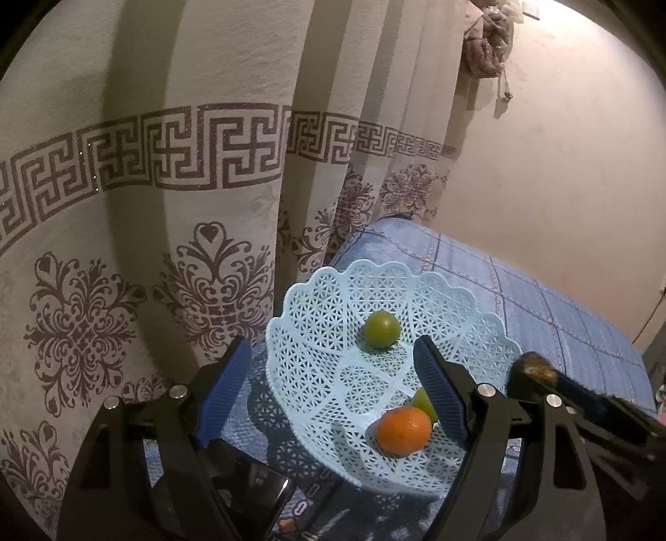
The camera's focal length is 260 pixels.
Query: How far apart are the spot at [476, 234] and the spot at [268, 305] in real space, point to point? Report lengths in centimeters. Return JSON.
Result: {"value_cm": 109.1}
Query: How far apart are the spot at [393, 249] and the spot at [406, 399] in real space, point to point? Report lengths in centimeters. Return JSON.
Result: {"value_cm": 24.3}
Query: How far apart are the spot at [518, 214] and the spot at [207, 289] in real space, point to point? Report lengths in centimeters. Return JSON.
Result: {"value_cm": 118.4}
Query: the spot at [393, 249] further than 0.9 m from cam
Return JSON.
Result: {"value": false}
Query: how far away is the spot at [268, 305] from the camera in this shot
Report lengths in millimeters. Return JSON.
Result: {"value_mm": 221}
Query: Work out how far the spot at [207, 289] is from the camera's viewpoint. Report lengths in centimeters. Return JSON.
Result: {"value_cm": 16.5}
